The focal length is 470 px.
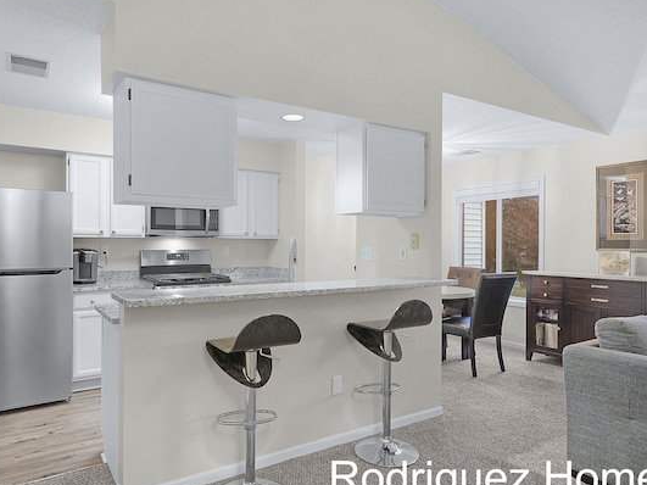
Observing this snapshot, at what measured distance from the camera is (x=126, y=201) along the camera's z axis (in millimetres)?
2413

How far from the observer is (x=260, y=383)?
2.18 meters

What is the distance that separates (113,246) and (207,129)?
2.59 m

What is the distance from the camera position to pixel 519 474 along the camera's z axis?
2567 millimetres

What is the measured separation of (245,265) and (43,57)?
307 centimetres

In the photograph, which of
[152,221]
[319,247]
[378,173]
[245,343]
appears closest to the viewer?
[245,343]

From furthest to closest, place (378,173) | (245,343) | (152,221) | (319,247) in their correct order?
(319,247)
(152,221)
(378,173)
(245,343)

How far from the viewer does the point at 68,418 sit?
3319 millimetres

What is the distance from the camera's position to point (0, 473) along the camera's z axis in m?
2.51

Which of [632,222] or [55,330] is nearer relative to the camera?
[55,330]

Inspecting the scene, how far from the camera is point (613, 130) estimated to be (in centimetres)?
471

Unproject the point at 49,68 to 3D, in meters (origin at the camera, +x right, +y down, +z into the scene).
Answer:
(-1.86, -1.18, 3.10)

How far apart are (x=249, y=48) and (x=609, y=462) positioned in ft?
9.51

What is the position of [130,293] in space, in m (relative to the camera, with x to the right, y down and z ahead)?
(-1.03, 0.27, 2.44)

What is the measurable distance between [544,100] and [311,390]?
319cm

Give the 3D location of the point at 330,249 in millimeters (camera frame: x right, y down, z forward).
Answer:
(83, 82, 5732)

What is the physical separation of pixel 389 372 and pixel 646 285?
275cm

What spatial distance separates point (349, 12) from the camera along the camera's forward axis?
3.09 m

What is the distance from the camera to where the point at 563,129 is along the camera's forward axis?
4.54 metres

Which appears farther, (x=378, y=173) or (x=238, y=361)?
(x=378, y=173)

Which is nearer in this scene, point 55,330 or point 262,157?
point 55,330

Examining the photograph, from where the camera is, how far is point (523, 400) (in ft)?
12.3

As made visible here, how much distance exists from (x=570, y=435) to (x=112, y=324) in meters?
2.54
